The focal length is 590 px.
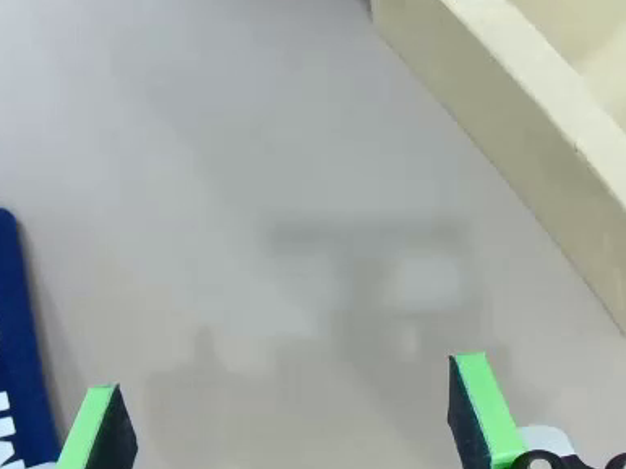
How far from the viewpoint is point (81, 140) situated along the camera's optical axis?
10.56 inches

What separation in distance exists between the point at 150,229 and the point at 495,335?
16.1cm

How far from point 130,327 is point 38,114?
0.388 feet

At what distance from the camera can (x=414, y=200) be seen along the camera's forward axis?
25.2 centimetres

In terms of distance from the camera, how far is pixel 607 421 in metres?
0.236

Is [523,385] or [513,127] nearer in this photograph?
[513,127]

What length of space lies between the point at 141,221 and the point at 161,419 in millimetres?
92

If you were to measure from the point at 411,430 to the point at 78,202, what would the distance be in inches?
7.32

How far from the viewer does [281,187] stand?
0.258 m

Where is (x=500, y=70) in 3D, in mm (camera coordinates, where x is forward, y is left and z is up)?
(174, -59, 51)

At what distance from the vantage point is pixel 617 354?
23.8cm

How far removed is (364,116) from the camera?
0.843 feet

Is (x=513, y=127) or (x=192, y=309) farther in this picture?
(x=192, y=309)

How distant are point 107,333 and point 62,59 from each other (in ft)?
0.462

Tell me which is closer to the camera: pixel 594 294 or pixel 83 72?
pixel 594 294

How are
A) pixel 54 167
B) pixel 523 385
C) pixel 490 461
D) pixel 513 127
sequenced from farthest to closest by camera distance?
pixel 54 167 > pixel 523 385 > pixel 513 127 > pixel 490 461

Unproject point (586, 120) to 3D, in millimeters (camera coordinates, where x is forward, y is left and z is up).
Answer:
(163, -83, 34)

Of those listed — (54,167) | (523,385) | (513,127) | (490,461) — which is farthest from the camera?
(54,167)

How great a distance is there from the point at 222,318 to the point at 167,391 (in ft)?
0.141

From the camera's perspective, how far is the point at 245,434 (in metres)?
0.251

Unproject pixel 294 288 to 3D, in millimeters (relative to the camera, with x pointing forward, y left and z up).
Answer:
(254, 8, -23)

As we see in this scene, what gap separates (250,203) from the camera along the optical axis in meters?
0.259

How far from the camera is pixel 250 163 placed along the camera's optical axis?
0.260m
